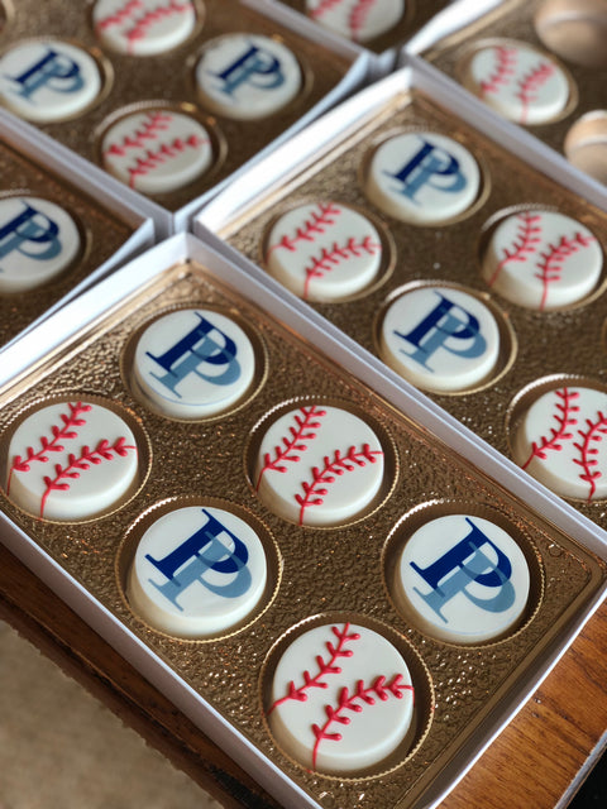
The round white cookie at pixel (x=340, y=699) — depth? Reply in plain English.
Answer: About 55.1 cm from the camera.
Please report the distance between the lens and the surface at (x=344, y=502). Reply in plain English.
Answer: 59.1 cm or so.
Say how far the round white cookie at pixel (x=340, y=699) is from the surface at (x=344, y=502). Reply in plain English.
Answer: Looks like 7.7 cm.
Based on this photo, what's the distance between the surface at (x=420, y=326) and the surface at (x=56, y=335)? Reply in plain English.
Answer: It comes to 14.4 cm.
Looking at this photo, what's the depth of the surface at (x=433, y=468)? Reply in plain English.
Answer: The depth is 60.6 cm.
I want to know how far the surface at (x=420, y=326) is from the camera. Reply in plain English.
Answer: The surface at (x=420, y=326) sits about 64.0 cm away.
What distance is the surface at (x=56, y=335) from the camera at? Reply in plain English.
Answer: Around 61.6 cm.
